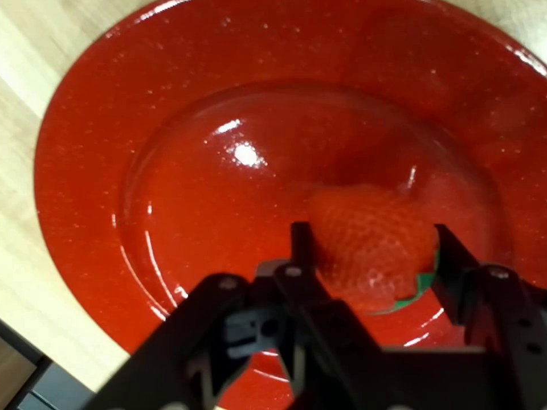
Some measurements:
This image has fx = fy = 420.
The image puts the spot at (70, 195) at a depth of 208 mm.
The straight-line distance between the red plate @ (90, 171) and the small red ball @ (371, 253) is 135 mm.
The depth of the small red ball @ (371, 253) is 141 mm.
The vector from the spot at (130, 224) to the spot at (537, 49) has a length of 198 mm.
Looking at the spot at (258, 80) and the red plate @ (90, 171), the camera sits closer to the spot at (258, 80).
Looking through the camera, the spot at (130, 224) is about 224 mm away.
